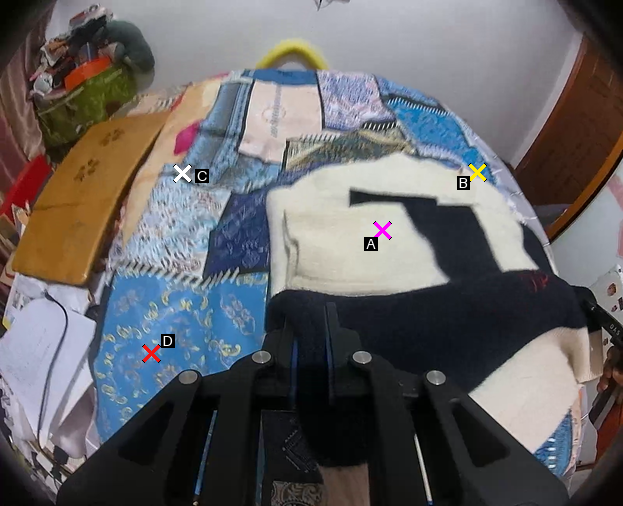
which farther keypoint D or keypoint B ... Keypoint B
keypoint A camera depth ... 199 millimeters
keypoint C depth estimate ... 291 millimeters
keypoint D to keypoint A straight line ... 243 millimeters
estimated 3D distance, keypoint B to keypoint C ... 591 millimeters
